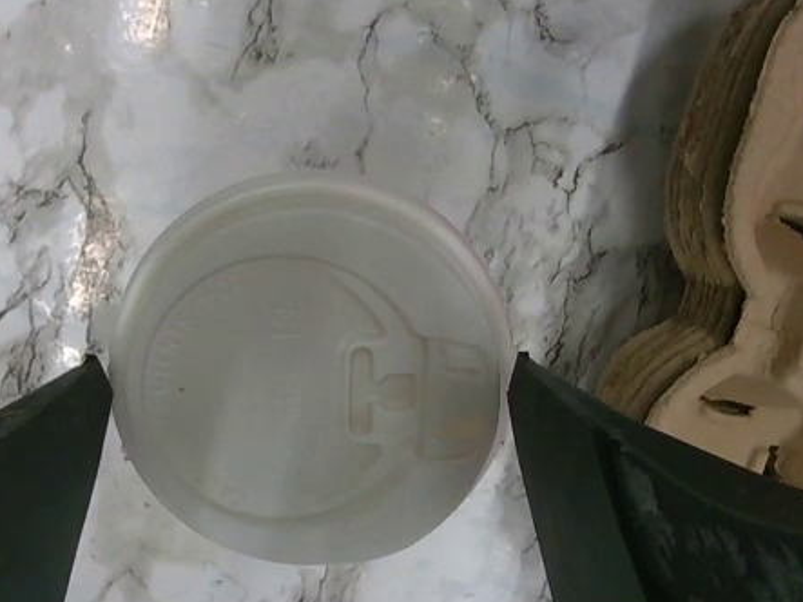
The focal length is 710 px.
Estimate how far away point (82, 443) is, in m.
0.136
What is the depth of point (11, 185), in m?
0.254
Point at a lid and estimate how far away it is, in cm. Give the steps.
Pixel: (316, 354)
Opposite edges: (120, 324), (504, 416)
Apparent span = √((504 − 120)² + (416 − 324)²) = 395 px
True span ≈ 8.3 cm
Depth = focal length × true span / apparent span = 710 × 8.3 / 395 = 14.9 cm
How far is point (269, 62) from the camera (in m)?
0.249
